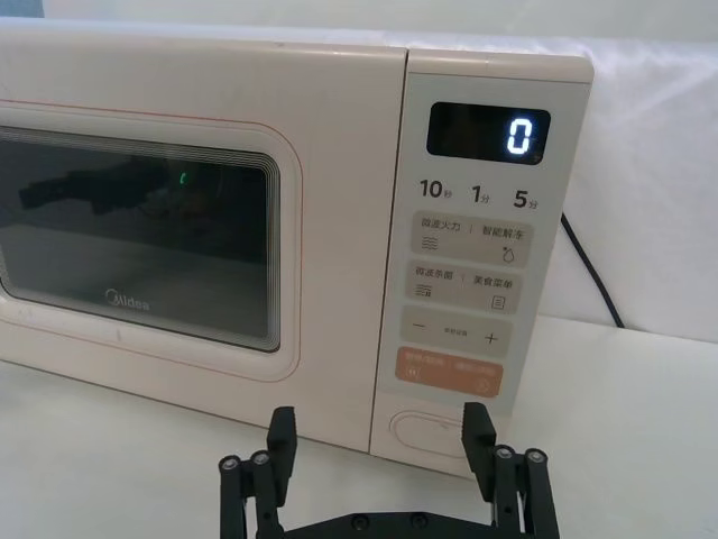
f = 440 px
Q: Straight-line distance, the display located at (488, 134) to the button located at (436, 429)? Roughly is fine. Answer in a sentence.
A: Measured point to point, the display located at (488, 134) and the button located at (436, 429) are 7 inches apart.
Q: The orange key located at (449, 368) is less than 6 inches from camera, true? (Y/N)
A: N
Q: Who is nearer to the camera, the button located at (436, 429) or the display located at (488, 134)? Answer in a sentence.
A: Of the button located at (436, 429) and the display located at (488, 134), the shallower in depth is the display.
Q: Who's farther from the camera here, the spot at (386, 346) or the spot at (573, 444)? Answer in a sentence.
A: Of the spot at (386, 346) and the spot at (573, 444), the more distant from the viewpoint is the spot at (573, 444).
Q: please estimate depth for the spot at (565, 108)
Roughly is fine. Answer in a sentence.
A: The spot at (565, 108) appears at a camera distance of 7 inches.
